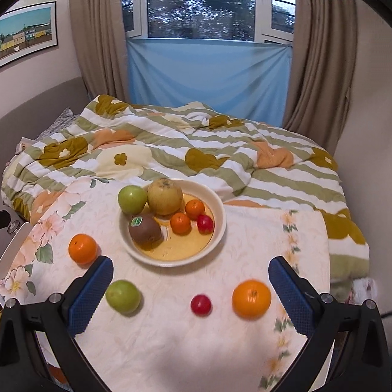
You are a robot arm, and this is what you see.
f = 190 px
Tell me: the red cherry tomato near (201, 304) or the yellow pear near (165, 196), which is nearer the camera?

The red cherry tomato

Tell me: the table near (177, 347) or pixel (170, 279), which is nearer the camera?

The table near (177, 347)

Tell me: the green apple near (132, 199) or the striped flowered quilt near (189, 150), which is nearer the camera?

The green apple

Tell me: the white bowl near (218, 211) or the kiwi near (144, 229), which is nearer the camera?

The kiwi

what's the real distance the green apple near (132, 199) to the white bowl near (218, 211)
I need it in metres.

Approximately 0.160 metres

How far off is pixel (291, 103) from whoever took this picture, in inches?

Approximately 43.1 inches

